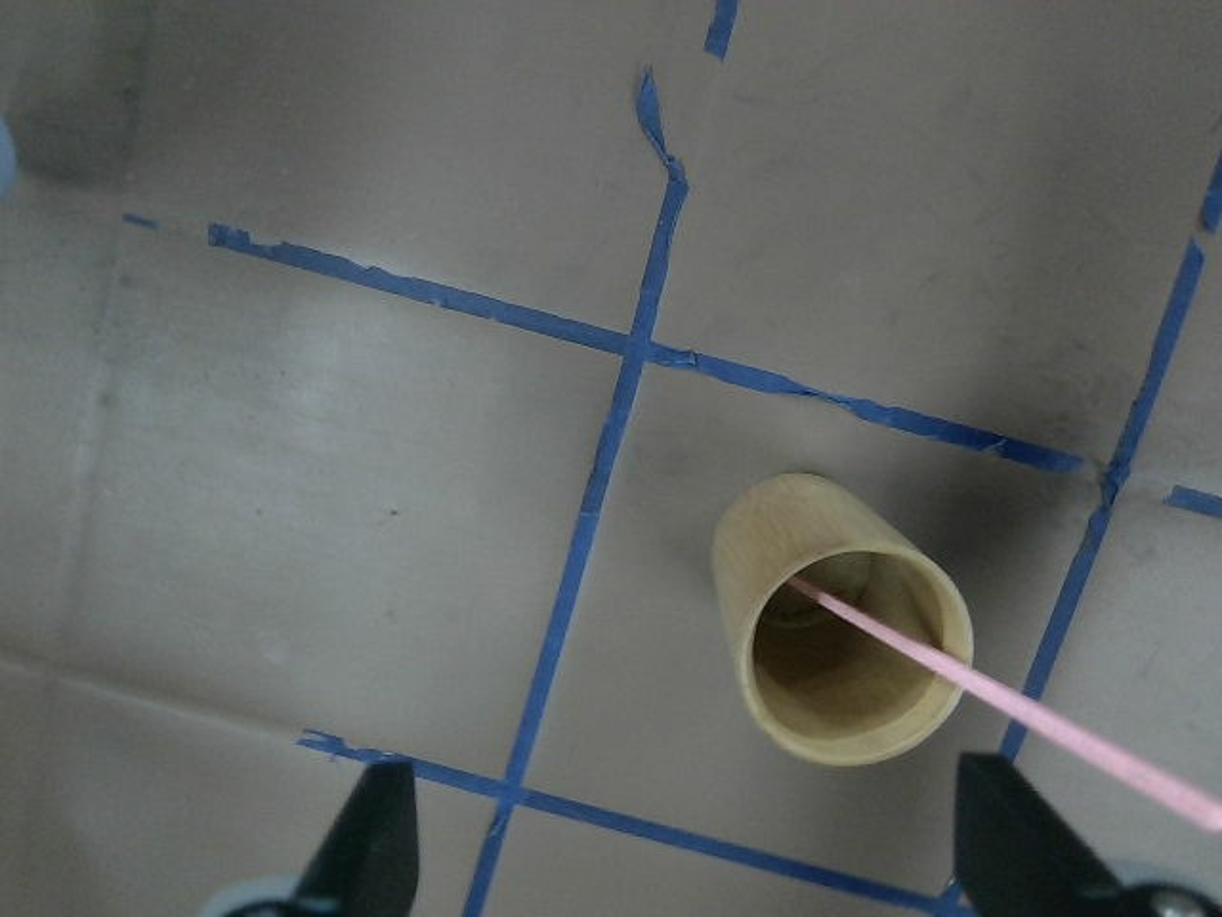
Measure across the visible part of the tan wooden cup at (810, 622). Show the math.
Real size ≈ 8.0 cm
Edges: (730, 642), (955, 586)
Size in pixels = √((955 - 730)² + (642 - 586)²) = 232 px
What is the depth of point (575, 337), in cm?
41.8
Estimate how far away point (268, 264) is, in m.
0.41
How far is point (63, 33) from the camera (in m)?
0.40
